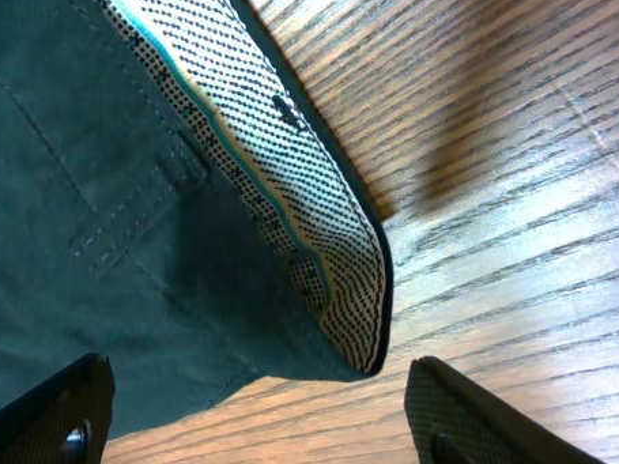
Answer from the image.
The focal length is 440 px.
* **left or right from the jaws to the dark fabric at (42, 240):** Left.
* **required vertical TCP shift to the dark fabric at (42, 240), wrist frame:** Up by 3 millimeters.
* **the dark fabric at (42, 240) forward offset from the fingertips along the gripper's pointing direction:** 59 millimeters.
